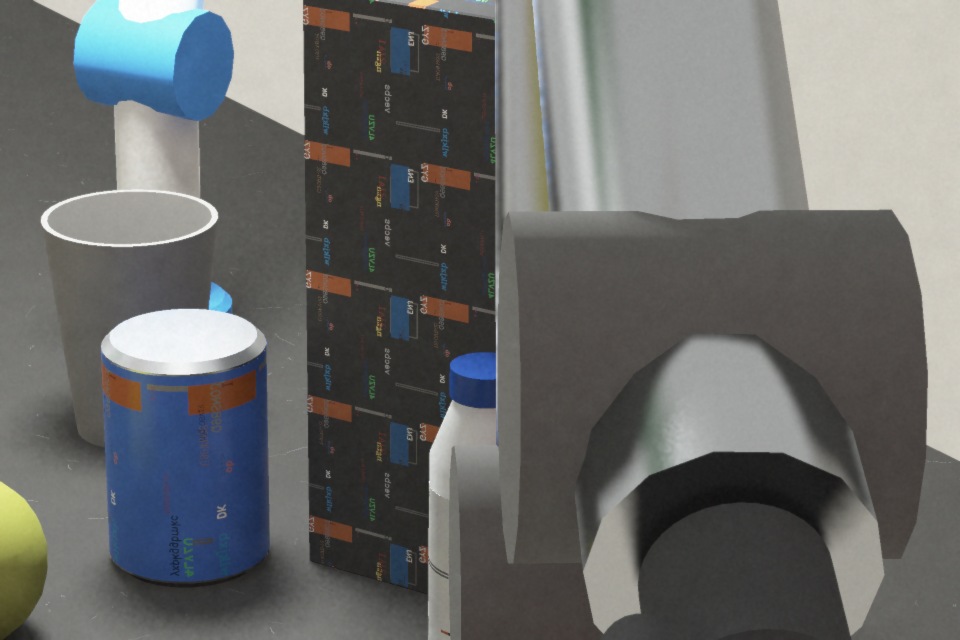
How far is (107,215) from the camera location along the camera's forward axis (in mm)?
1334

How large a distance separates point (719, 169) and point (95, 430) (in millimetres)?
766

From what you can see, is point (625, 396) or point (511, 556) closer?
point (625, 396)

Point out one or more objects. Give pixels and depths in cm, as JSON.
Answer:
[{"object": "can", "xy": [186, 446], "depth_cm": 113.9}]

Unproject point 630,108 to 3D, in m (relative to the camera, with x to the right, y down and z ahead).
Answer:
(0.035, -0.050, 0.604)

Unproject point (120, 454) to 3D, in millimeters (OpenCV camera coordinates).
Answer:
(-161, 60, 1153)

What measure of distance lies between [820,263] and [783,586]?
0.310 ft

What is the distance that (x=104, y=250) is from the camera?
1.257 m

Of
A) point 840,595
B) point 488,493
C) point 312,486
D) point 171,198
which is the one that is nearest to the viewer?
point 840,595

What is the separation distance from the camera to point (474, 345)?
110.8 centimetres

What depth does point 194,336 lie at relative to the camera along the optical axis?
1158 mm

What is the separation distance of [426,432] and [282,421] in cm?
22.4

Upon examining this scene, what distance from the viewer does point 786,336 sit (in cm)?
55.7

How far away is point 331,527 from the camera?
1181mm

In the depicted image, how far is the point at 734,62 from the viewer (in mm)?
613

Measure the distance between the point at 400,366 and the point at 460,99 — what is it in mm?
130

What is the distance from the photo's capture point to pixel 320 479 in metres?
1.176

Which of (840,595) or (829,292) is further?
(829,292)
